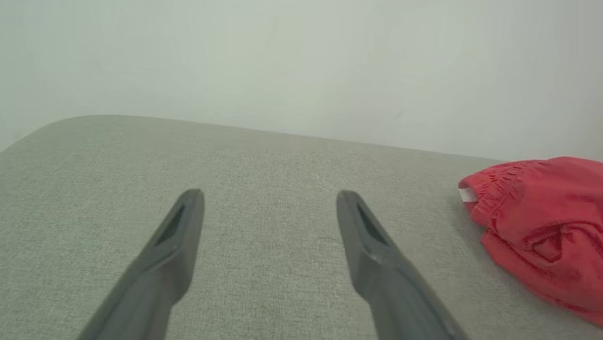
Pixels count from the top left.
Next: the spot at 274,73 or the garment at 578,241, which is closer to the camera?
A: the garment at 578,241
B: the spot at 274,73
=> A
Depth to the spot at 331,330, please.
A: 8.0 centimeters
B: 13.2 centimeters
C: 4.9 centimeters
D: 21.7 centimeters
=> D
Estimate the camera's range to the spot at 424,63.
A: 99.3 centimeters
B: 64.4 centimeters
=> B
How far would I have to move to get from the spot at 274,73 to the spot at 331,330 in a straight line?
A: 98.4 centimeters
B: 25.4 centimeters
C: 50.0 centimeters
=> C
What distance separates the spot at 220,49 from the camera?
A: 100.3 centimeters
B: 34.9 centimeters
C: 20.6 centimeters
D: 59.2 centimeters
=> D
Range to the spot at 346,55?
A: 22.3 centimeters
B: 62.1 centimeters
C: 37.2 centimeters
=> B
